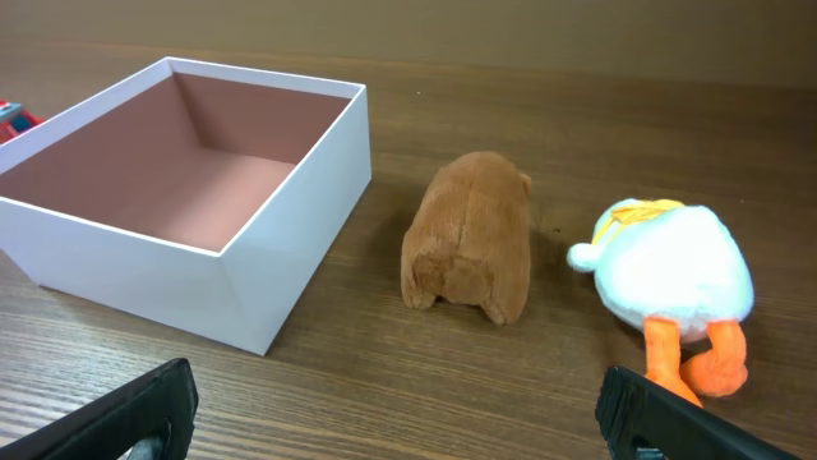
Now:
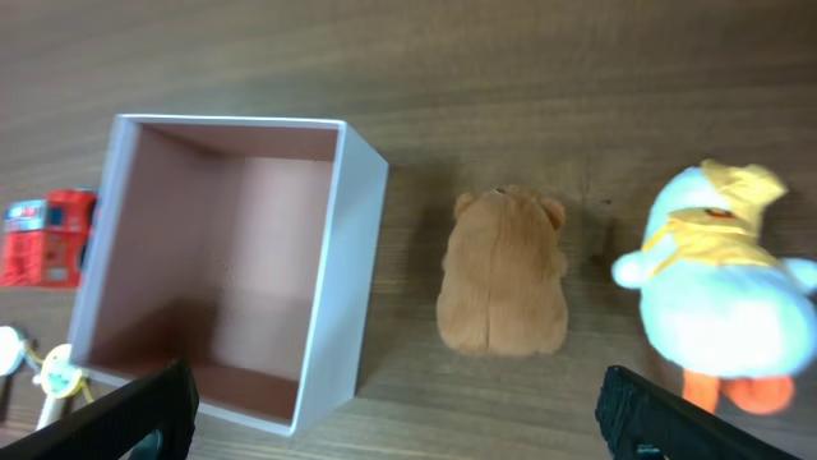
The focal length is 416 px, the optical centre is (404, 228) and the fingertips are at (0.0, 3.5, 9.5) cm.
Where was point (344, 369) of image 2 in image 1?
[275, 294]
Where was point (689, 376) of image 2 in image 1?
[649, 329]
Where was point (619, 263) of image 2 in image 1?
[574, 248]
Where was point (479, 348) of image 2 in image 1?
[449, 244]
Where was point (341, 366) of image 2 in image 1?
[275, 286]
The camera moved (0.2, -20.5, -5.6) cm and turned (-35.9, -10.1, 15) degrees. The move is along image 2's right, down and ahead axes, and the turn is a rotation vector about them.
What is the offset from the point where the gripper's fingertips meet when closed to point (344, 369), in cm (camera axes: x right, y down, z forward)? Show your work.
Same point in image 1: (275, 294)
Lens distortion: small
With the camera's turn undone = (275, 294) rotated by (35.9, 10.1, -15) degrees = (332, 47)
Shift in y = 47 - 369 = -322 px
Pixels from centre = 47 - 228 = -181 px
Depth = (focal length * move down - pixels from centre * move ahead) / shift = (416 * (-20.5) - (-181) * (-5.6)) / (-322) = (-8528 - 1013.6) / (-322) = -9541.6 / (-322) = 29.6 cm
Right of the camera = (x - centre x) * depth / focal length = (344 - 404) * 29.6 / 416 = -4.3 cm
Down from the camera = (y - centre y) * depth / focal length = (369 - 228) * 29.6 / 416 = 10.0 cm
Offset = (right, down, depth) - fingertips = (-4.3, 10.0, 29.6) - (0.0, 3.5, 9.5) = (-4.3, 6.5, 20.1) cm
Is that point where the fingertips would close? no
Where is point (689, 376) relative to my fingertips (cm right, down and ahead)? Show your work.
Same point in image 1: (649, 329)
Lens distortion: small
With the camera's turn undone = (649, 329) rotated by (35.9, 10.1, -15) degrees = (781, -46)
Shift in y = -46 - 376 = -422 px
Pixels from centre = -46 - 228 = -274 px
Depth = (focal length * move down - pixels from centre * move ahead) / shift = (416 * (-20.5) - (-274) * (-5.6)) / (-422) = (-8528 - 1534.4) / (-422) = -10062.4 / (-422) = 23.8 cm
Right of the camera ~ 16.5 cm
Down from the camera ~ 8.6 cm
Offset = (right, down, depth) - fingertips = (16.5, 8.6, 23.8) - (0.0, 3.5, 9.5) = (16.5, 5.1, 14.3) cm
Is that point where the fingertips would close? no
